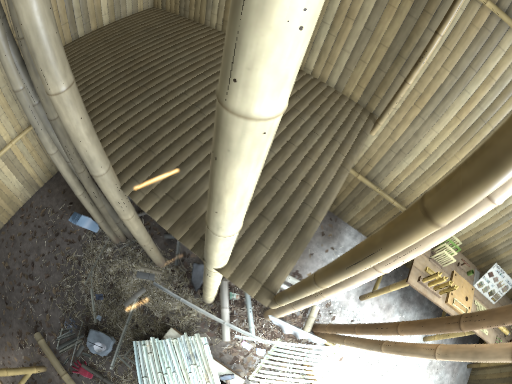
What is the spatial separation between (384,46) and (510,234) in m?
1.85

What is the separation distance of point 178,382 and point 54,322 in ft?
4.03

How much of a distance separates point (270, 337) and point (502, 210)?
2.18m

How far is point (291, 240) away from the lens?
1.08 metres

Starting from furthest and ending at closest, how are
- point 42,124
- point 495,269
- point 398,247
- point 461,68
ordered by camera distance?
point 495,269 > point 461,68 > point 42,124 > point 398,247

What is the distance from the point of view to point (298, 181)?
1.24 meters

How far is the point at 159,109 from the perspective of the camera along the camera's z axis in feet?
4.32

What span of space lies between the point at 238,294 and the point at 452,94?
86.25 inches

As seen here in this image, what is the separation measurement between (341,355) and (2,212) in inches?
140.93

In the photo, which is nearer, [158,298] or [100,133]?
[100,133]

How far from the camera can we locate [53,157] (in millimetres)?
1029

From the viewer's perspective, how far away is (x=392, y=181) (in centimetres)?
197.7

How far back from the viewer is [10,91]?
1.32 meters

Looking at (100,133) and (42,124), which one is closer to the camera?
(42,124)

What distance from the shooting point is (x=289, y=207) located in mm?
1158

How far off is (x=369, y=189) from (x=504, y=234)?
4.443ft

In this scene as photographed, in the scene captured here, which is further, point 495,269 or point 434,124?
point 495,269

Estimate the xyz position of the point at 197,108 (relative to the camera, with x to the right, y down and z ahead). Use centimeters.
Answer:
(-32.2, -46.0, 136.9)

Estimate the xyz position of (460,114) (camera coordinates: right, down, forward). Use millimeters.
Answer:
(1311, -497, 1269)

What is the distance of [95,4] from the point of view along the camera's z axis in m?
1.52

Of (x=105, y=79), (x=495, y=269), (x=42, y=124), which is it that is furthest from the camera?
(x=495, y=269)

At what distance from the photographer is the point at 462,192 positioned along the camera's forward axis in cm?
22.7

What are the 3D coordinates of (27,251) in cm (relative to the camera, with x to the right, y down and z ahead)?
(-221.4, 57.6, 181.0)
